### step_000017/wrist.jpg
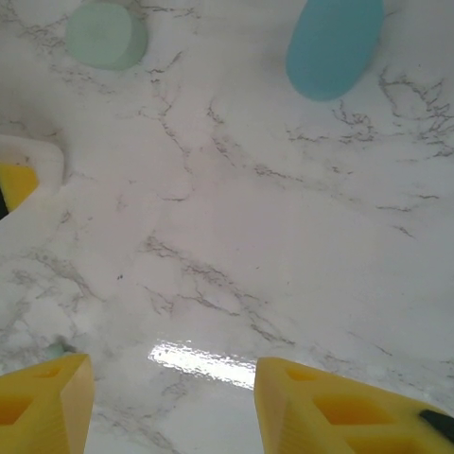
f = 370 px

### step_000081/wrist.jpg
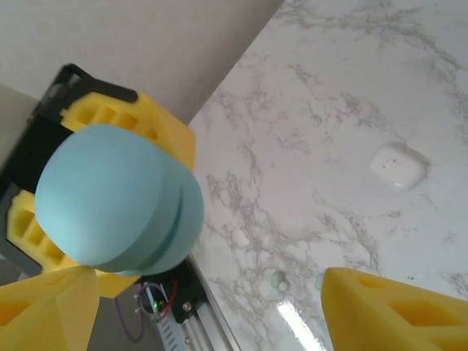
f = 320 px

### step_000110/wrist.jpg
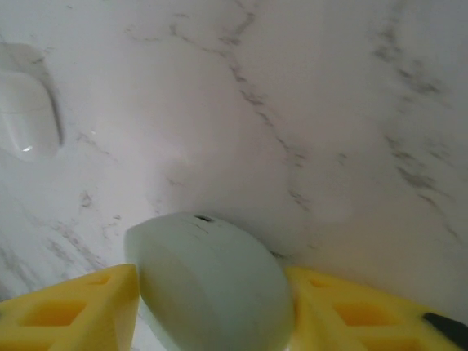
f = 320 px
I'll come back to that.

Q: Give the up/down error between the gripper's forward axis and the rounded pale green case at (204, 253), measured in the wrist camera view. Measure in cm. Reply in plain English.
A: Target offset 1.5 centimeters up.
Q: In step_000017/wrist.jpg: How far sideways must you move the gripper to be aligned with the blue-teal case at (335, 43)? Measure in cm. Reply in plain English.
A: Something like 8.4 centimeters to the right.
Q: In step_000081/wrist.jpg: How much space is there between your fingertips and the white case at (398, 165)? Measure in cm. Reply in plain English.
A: Estimated at 36.8 centimeters.
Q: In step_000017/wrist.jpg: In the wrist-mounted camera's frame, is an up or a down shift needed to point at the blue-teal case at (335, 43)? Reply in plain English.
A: The gripper should go up.
